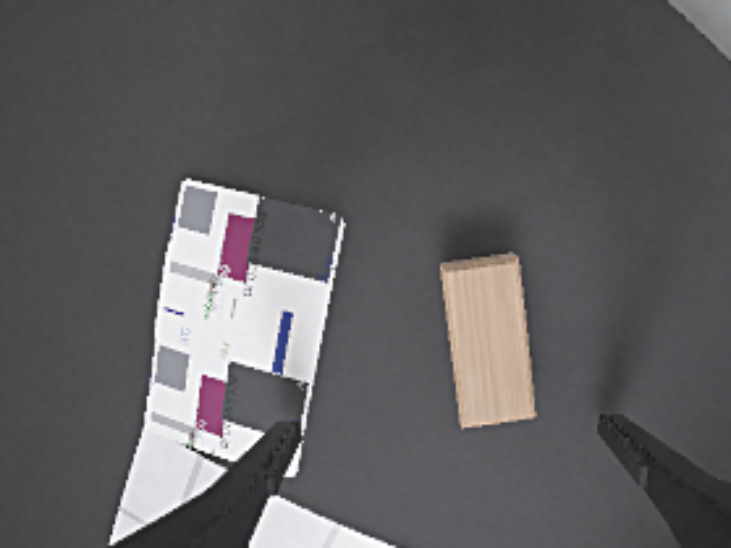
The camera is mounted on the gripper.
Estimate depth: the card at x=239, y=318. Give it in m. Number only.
0.17
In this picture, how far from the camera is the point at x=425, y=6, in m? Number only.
0.15
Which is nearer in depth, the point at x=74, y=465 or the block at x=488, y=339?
block at x=488, y=339
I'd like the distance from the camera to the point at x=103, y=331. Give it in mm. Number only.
176
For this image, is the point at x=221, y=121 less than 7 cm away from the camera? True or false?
false
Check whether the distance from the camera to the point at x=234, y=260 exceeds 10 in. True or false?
false
